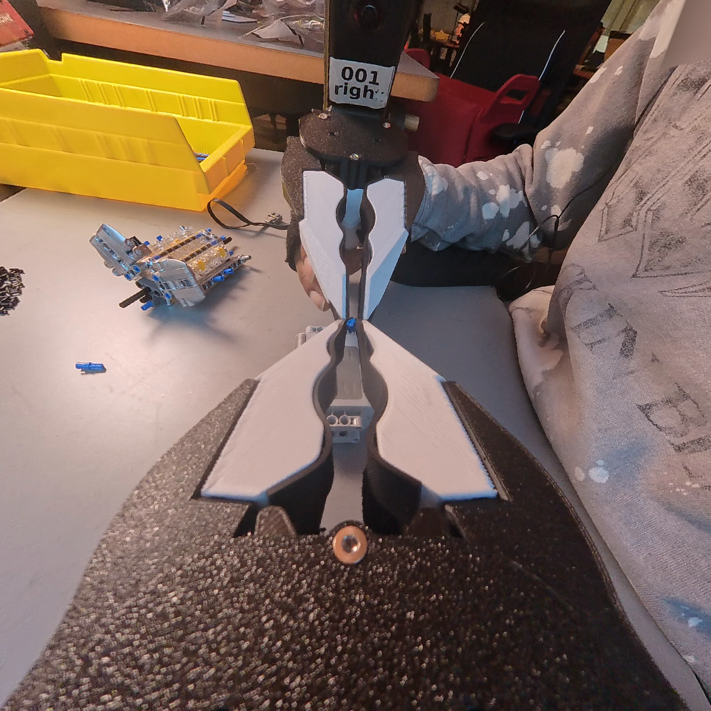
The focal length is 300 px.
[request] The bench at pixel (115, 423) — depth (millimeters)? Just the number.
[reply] 196
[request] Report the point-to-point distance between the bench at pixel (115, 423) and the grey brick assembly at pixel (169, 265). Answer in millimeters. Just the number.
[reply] 120
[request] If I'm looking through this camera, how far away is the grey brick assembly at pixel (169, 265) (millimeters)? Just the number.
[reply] 232
